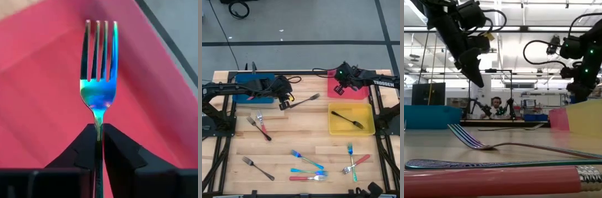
(1) What left/right and up/down correction puts the iridescent fork at pixel (100, 82) dead ahead of the jaws, in centimetres?
Solution: 0.1 to the left / 2.8 up
(2) Question for the scene: gripper goes 9cm ahead in its facing direction — is the red tray at pixel (17, 109) still beyond it?
Solution: Nope.
(3) Please say if the red tray at pixel (17, 109) is on the left or right of the tool.
Solution: left
